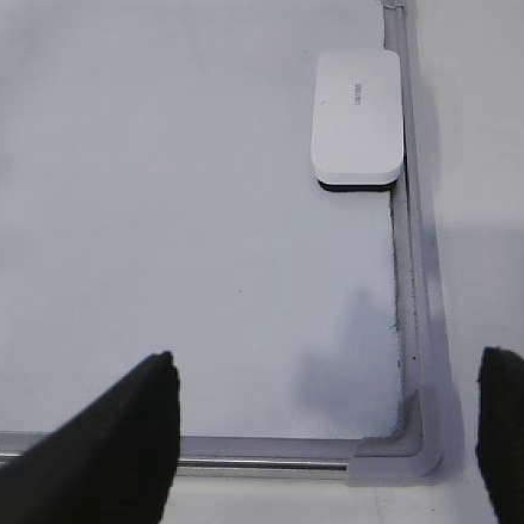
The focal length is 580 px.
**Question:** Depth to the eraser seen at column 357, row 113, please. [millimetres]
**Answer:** Looking through the camera, the eraser seen at column 357, row 113 is about 402 millimetres away.

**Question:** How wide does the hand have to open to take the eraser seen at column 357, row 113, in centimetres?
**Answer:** The breadth of the eraser seen at column 357, row 113 is about 6.1 centimetres.

